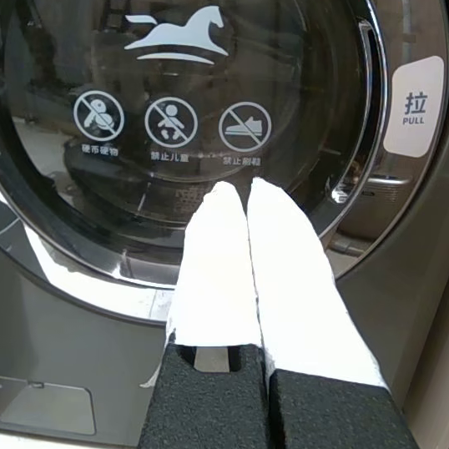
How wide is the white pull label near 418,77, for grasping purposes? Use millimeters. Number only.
49
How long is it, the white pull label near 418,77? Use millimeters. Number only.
94
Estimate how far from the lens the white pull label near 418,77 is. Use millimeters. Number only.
505
